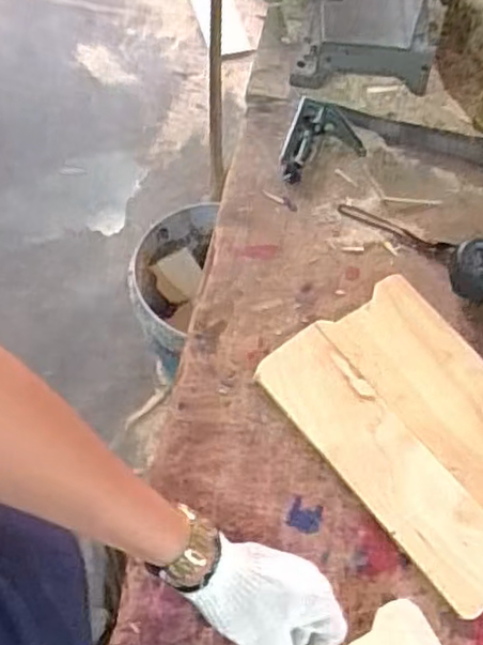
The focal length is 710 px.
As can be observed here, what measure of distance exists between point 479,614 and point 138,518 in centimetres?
30.0

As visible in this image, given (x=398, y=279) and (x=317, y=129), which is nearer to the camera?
(x=398, y=279)

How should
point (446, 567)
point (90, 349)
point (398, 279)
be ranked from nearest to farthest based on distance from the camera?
1. point (446, 567)
2. point (398, 279)
3. point (90, 349)

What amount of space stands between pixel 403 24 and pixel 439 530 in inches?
20.08

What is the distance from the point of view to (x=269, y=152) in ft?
2.508

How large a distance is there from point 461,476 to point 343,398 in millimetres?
124

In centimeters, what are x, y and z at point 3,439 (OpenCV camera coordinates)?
(-13.1, 6.5, 39.8)

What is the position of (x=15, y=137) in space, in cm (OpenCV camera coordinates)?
(-52.4, -42.7, 173.2)

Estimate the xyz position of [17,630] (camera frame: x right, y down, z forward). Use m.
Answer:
(-0.117, 0.162, 0.371)

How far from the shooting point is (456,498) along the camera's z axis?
0.590m

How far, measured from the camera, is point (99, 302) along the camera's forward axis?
1.518 m

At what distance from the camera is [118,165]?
5.368ft

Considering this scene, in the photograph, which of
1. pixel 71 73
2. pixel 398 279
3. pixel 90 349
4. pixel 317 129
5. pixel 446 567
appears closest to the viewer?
pixel 446 567

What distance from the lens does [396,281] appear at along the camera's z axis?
0.691 metres

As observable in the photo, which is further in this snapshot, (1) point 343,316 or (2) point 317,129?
(2) point 317,129

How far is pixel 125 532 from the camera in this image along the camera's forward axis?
0.442m

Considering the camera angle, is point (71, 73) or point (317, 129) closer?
point (317, 129)

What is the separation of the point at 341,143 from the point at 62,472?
50.0 centimetres

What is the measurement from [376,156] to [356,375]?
0.867ft

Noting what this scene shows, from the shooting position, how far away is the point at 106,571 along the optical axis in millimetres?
575

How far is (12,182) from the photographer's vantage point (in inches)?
65.76

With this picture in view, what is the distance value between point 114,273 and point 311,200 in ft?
2.795

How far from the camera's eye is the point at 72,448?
422 mm
